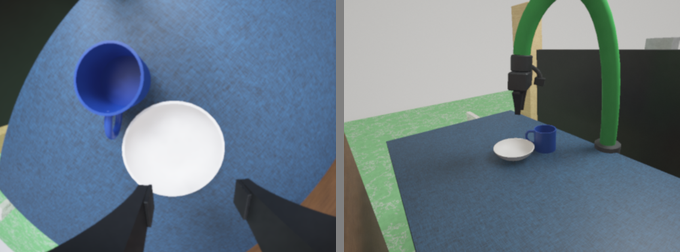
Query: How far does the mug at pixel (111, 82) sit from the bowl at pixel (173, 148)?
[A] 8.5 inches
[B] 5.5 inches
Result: [B] 5.5 inches
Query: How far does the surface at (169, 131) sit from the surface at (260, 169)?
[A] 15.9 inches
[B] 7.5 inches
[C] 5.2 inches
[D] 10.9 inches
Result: [B] 7.5 inches
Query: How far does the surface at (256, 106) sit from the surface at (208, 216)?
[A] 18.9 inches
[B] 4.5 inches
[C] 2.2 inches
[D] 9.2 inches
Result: [D] 9.2 inches
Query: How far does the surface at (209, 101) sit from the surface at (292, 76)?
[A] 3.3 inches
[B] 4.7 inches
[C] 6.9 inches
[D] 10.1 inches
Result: [C] 6.9 inches
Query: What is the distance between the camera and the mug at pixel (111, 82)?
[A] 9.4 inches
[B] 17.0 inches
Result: [A] 9.4 inches
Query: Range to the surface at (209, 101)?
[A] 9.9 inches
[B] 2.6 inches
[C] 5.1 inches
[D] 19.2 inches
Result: [A] 9.9 inches
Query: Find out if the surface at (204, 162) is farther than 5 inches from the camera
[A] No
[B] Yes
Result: [B] Yes
